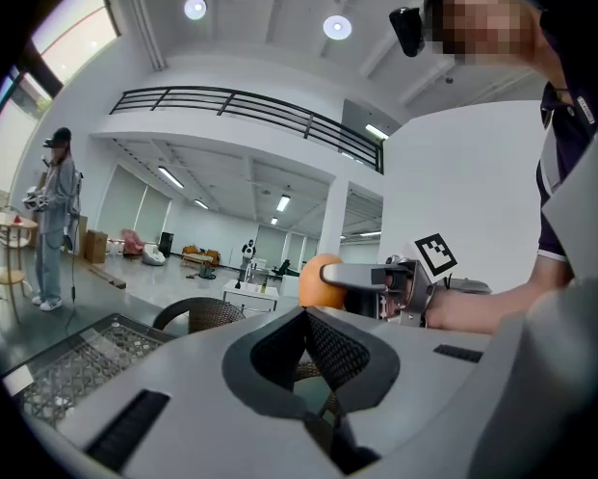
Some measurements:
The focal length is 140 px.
Input: Locate the orange food and estimate the distance from the camera (cm).
Output: column 318, row 283, 17 centimetres
Input: Distance of the point at column 187, row 157 from the lens?
Output: That's 233 centimetres.
Input: For this image, determine the depth of the point at column 261, row 296.
Output: About 160 centimetres from the camera.
